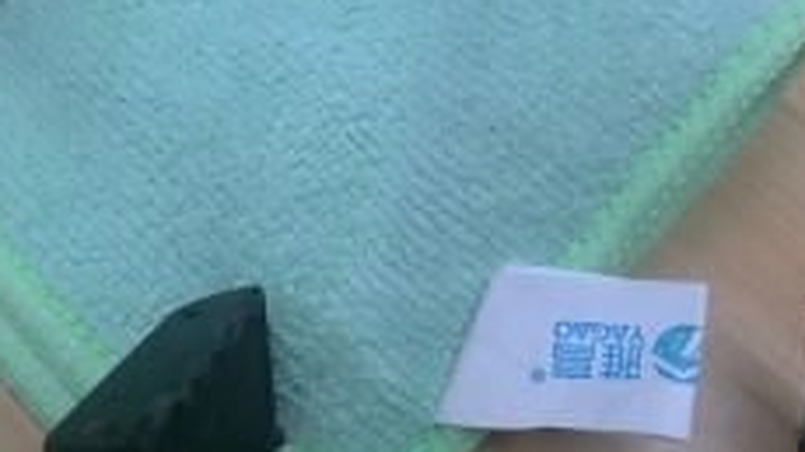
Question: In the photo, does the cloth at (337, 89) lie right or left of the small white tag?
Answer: left

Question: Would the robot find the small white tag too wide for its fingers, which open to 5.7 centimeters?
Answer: no

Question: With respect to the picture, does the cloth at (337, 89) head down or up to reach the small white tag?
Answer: down

